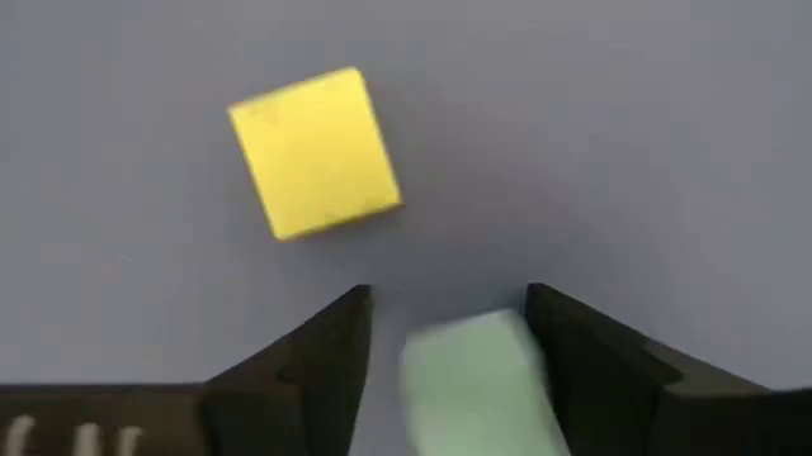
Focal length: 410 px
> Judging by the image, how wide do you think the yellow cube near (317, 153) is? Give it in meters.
0.031
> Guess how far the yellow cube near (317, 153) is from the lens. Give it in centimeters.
9.1
